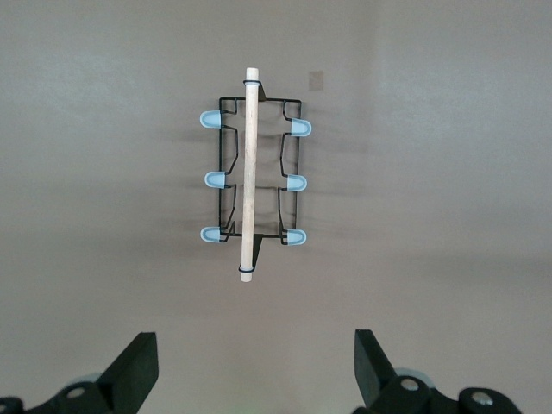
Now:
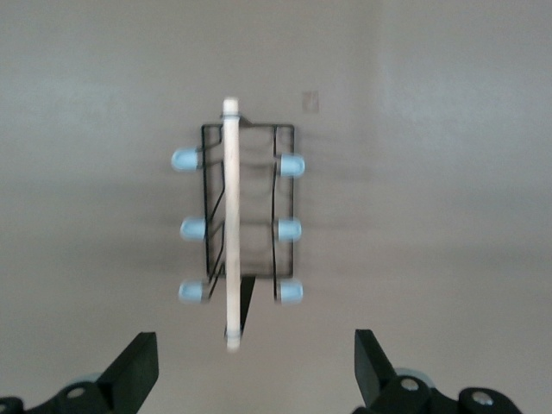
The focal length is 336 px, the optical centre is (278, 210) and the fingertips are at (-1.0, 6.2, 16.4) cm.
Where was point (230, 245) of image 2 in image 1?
[247, 192]
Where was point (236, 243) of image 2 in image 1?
[253, 190]
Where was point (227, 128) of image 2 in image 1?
[248, 92]
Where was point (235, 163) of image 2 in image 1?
[255, 122]
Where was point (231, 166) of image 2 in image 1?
[251, 123]
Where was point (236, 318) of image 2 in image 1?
[250, 254]
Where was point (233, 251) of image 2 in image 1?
[250, 197]
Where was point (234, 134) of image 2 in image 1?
[254, 97]
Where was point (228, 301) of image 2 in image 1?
[244, 238]
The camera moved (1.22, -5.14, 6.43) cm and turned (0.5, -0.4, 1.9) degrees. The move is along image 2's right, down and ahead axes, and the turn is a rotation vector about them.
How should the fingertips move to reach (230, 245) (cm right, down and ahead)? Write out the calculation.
In image 1: (247, 192)
Lens distortion: small
With the camera's turn undone = (247, 192) rotated by (-0.5, 0.4, -1.9) degrees = (249, 196)
Disparity in y = 196 - 245 = -49 px
Pixels from centre = 196 - 210 = -14 px
Depth = (focal length · move down - pixels from centre · move ahead) / disparity = (336 · (-5.14) - (-14) · 6.43) / (-49) = (-1727.04 - (-90.02)) / (-49) = -1637.02 / (-49) = 33.4 cm
Right of the camera = (x - centre x) · depth / focal length = (230 - 278) · 33.4 / 336 = -4.8 cm
Down from the camera = (y - centre y) · depth / focal length = (245 - 210) · 33.4 / 336 = 3.5 cm
Offset = (right, down, depth) - fingertips = (-4.8, 3.5, 33.4) - (-1.0, 6.2, 16.4) = (-3.8, -2.7, 17.0) cm
Is that point where the fingertips would close? no
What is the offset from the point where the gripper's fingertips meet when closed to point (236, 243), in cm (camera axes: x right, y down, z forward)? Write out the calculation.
In image 1: (253, 190)
Lens distortion: small
With the camera's turn undone = (253, 190) rotated by (-0.5, 0.4, -1.9) degrees = (255, 194)
Disparity in y = 194 - 243 = -49 px
Pixels from centre = 194 - 210 = -16 px
Depth = (focal length · move down - pixels from centre · move ahead) / disparity = (336 · (-5.14) - (-16) · 6.43) / (-49) = (-1727.04 - (-102.88)) / (-49) = -1624.16 / (-49) = 33.1 cm
Right of the camera = (x - centre x) · depth / focal length = (236 - 278) · 33.1 / 336 = -4.1 cm
Down from the camera = (y - centre y) · depth / focal length = (243 - 210) · 33.1 / 336 = 3.3 cm
Offset = (right, down, depth) - fingertips = (-4.1, 3.3, 33.1) - (-1.0, 6.2, 16.4) = (-3.1, -2.9, 16.7) cm
Is that point where the fingertips would close? no
